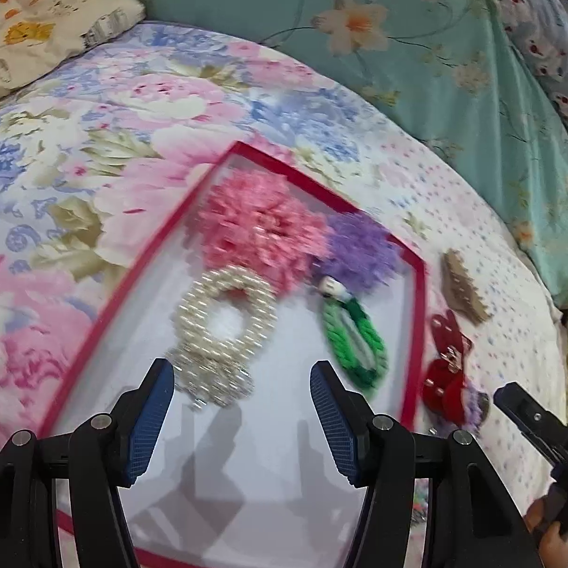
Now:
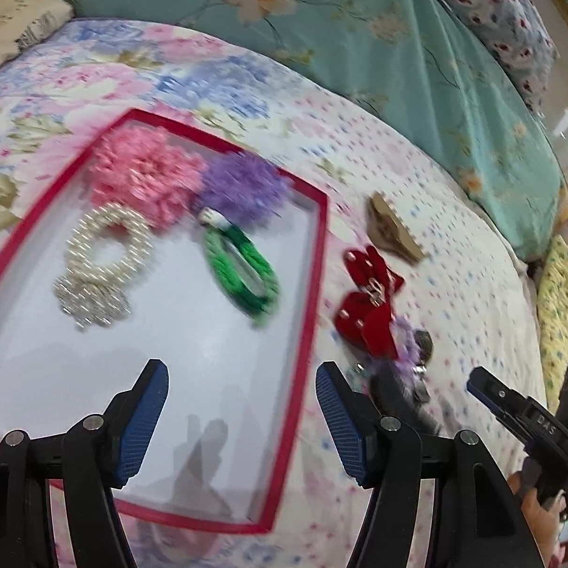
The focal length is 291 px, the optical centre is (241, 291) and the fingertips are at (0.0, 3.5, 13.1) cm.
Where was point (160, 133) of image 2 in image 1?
[281, 182]
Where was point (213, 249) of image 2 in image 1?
[332, 321]
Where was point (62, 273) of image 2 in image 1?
[173, 344]
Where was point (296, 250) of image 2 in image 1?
[394, 318]
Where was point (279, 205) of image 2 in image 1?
[390, 275]
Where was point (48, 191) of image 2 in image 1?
[154, 239]
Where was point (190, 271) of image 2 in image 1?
[308, 344]
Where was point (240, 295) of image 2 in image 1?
[354, 371]
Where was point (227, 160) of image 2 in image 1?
[343, 220]
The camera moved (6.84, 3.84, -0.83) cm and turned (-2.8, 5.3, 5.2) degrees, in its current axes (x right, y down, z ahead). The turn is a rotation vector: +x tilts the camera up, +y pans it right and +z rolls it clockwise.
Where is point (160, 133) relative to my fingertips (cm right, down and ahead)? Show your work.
Same point in image 1: (281, 182)
Lens distortion: too large to triangulate
Estimated depth ~ 20.5 cm
Right of the camera ~ -6.6 cm
Down from the camera ~ -12.8 cm
Offset = (right, down, depth) - fingertips = (-6.6, -12.8, 20.5) - (0.0, 3.5, 13.1) = (-6.6, -16.3, 7.4) cm
Between the fingers? no
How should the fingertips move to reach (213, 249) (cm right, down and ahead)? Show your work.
Same point in image 1: (332, 321)
Lens distortion: small
Corrected for the turn = (332, 321) rotated by (2.8, -5.3, -5.2) degrees = (305, 299)
Shift in x = 305 - 213 = 92 px
Pixels from centre = 305 - 241 = 64 px
Depth = (focal length * move right - pixels from centre * move ahead) / shift = (291 * 6.84 - 64 * (-0.83)) / 92 = (1990.44 - (-53.12)) / 92 = 2043.56 / 92 = 22.2 cm
Right of the camera = (x - centre x) * depth / focal length = (213 - 241) * 22.2 / 291 = -2.1 cm
Down from the camera = (y - centre y) * depth / focal length = (249 - 291) * 22.2 / 291 = -3.2 cm
Offset = (right, down, depth) - fingertips = (-2.1, -3.2, 22.2) - (0.0, 3.5, 13.1) = (-2.1, -6.7, 9.1) cm
Between the fingers? no
